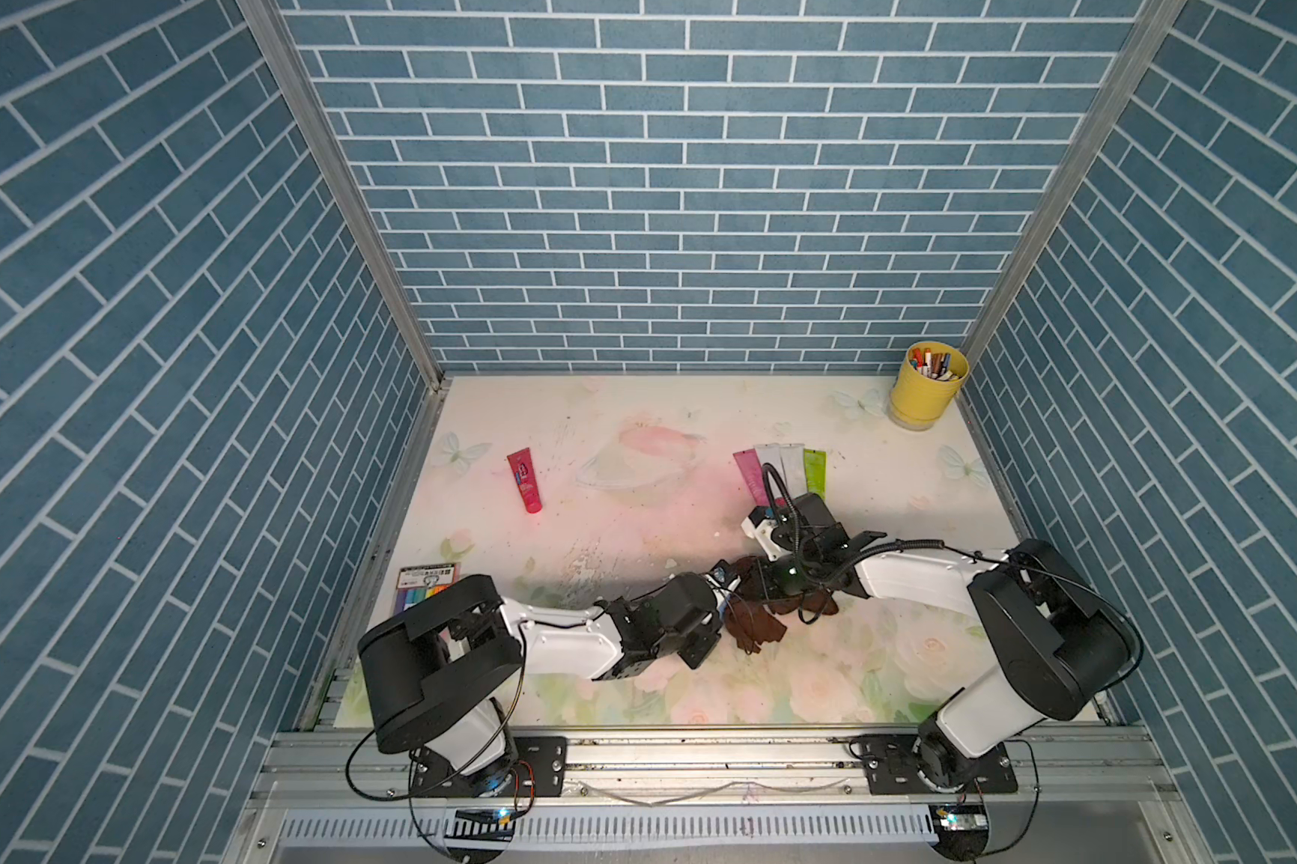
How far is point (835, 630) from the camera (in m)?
0.878
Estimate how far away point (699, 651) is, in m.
0.776
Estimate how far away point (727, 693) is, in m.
0.820
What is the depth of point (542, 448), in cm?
110.5
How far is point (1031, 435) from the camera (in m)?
1.032
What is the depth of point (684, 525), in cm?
100.0
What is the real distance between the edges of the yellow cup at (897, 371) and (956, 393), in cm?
11.4
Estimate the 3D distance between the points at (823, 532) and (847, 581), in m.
0.079
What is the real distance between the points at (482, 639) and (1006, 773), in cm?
73.3
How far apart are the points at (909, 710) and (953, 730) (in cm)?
18.3
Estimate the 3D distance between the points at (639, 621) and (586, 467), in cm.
43.9
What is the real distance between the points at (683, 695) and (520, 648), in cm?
42.3
